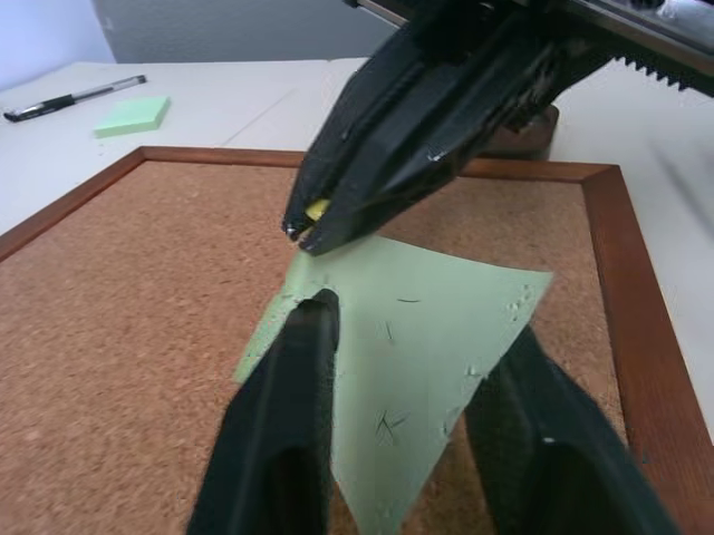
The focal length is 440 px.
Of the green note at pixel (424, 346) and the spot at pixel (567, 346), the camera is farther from the spot at pixel (567, 346).
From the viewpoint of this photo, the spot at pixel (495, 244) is 18 centimeters away.
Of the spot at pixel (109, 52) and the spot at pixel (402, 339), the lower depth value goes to the spot at pixel (402, 339).
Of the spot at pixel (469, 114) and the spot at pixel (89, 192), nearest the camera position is the spot at pixel (469, 114).
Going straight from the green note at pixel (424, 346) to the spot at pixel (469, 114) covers 5 centimeters.
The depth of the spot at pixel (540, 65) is 10 centimeters.
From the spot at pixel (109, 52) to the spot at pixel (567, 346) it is 82 centimeters.
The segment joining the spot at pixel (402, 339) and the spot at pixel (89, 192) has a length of 23 centimeters.
